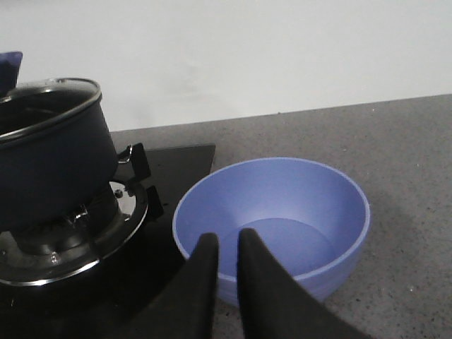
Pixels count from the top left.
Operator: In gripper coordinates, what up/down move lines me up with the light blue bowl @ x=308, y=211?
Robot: Down 3.5 in.
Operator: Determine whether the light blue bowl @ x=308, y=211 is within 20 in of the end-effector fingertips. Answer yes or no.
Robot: Yes.
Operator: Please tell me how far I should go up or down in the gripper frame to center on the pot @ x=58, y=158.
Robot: Down 1.0 in.
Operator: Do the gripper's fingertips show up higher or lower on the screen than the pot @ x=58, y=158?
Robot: Lower.
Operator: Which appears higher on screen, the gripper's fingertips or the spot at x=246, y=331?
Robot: The gripper's fingertips.
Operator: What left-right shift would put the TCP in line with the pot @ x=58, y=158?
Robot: Left 5.3 in.
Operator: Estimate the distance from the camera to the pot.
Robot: 11.1 in.
